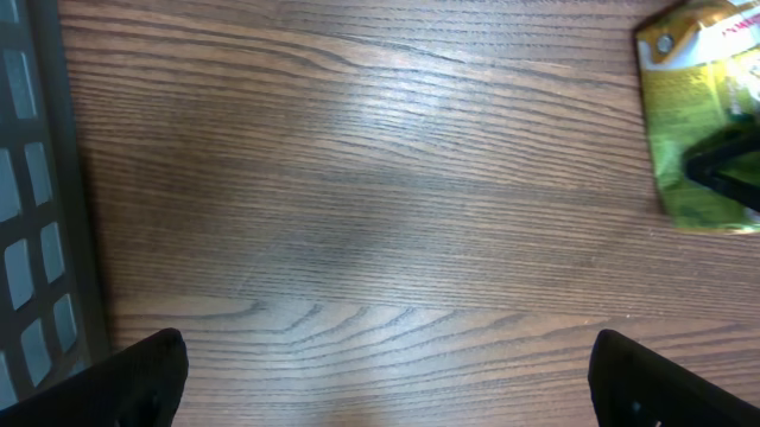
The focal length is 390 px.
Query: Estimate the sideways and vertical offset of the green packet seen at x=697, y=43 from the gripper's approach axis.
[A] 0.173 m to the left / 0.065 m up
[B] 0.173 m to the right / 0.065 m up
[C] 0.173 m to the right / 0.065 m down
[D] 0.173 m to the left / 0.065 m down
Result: [B] 0.173 m to the right / 0.065 m up
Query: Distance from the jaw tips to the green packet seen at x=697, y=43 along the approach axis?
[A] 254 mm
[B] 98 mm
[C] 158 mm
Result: [C] 158 mm
